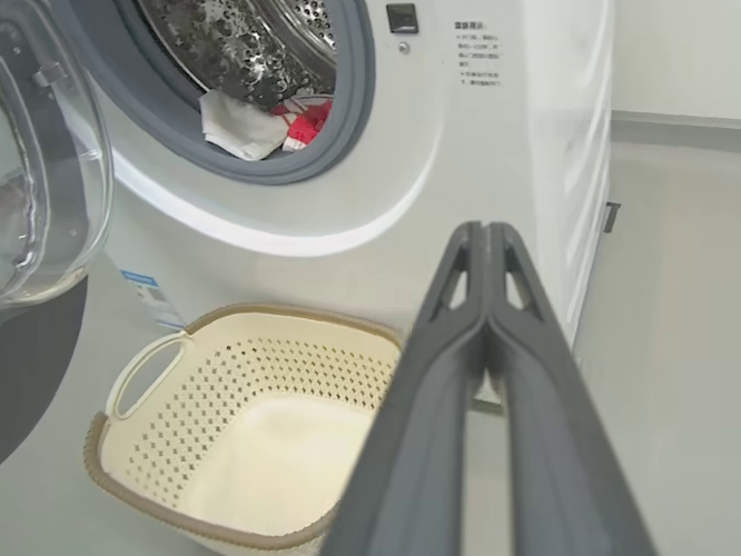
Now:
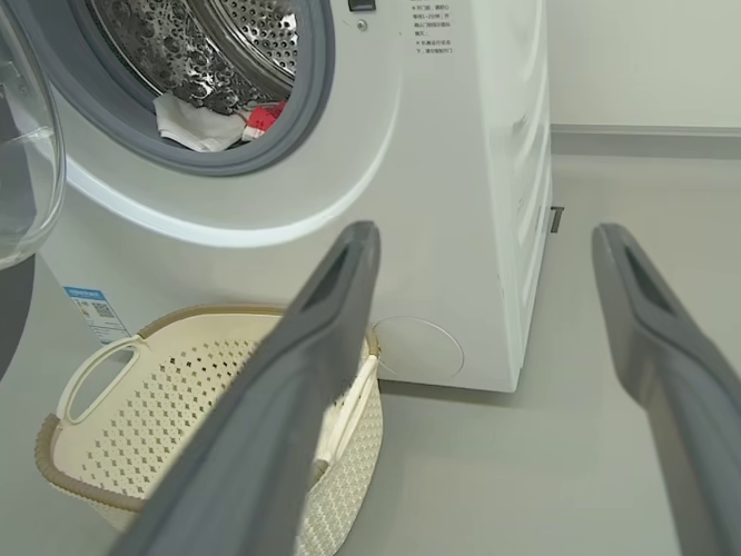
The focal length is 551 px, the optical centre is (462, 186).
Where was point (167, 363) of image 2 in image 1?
[212, 356]
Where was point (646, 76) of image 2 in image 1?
[722, 64]
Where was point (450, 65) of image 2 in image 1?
[496, 97]
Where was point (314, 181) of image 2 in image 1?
[354, 197]
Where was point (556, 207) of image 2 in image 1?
[612, 203]
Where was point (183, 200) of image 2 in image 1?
[227, 202]
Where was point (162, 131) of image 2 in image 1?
[206, 135]
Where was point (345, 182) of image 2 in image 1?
[385, 201]
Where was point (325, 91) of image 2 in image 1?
[365, 111]
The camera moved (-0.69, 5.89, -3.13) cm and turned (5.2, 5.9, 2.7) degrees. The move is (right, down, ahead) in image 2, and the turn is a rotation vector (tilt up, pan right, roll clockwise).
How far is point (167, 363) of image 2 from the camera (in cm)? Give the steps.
In image 1: (212, 356)
Lens distortion: small
Without the rotation = (212, 356) rotated by (-5.2, -5.9, -2.7) degrees = (140, 438)
Disparity in y = 438 - 363 = 75 px
Pixels from centre = 438 - 186 = 252 px
Depth = (focal length × move down - pixels from centre × move ahead) / disparity = (551 × 5.89 - 252 × (-3.13)) / 75 = (3245.39 - (-788.76)) / 75 = 4034.15 / 75 = 53.8 cm
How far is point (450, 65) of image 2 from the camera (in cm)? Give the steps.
In image 1: (496, 97)
Lens distortion: small
Without the rotation = (496, 97) rotated by (-5.2, -5.9, -2.7) degrees = (436, 148)
Disparity in y = 148 - 65 = 83 px
Pixels from centre = 148 - 186 = -38 px
Depth = (focal length × move down - pixels from centre × move ahead) / disparity = (551 × 5.89 - (-38) × (-3.13)) / 83 = (3245.39 - 118.94) / 83 = 3126.45 / 83 = 37.7 cm
